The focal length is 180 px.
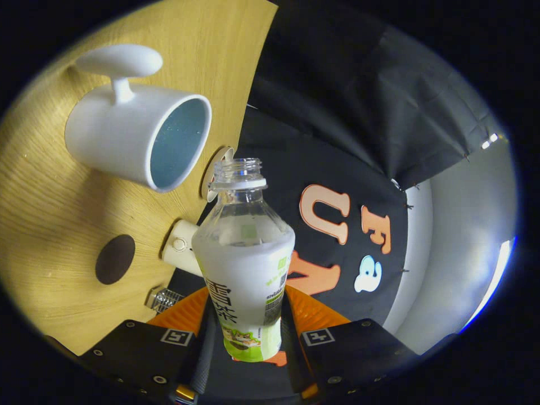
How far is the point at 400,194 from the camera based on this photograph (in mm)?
1279

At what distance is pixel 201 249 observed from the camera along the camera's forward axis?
8.3cm

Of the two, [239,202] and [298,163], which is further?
[298,163]

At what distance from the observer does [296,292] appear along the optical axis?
0.397 feet

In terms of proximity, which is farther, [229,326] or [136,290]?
[136,290]

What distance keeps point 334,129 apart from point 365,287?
1.009 m

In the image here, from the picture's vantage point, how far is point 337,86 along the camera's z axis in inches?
28.45

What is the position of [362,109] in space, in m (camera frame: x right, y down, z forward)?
(0.528, -0.586, 0.805)

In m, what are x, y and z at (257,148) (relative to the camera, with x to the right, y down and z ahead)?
(-0.055, -0.305, 0.876)

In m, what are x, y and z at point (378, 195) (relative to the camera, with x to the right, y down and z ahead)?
(0.742, -0.062, 1.099)

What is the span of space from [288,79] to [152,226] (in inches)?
37.04

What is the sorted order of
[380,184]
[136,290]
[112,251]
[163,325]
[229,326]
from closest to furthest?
[163,325], [229,326], [112,251], [136,290], [380,184]

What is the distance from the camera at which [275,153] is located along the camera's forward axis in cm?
89.1

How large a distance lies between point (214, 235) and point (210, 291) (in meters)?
0.045

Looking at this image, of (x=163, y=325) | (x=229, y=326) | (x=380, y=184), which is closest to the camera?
(x=163, y=325)

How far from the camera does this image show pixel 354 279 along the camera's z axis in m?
0.765

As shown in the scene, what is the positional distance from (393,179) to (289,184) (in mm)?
983

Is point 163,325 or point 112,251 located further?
point 112,251

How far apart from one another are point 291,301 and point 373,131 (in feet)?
3.791

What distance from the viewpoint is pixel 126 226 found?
0.200m

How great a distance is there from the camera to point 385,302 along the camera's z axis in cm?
82.9

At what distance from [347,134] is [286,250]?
110.3 cm

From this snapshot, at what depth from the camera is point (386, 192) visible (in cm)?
117.1
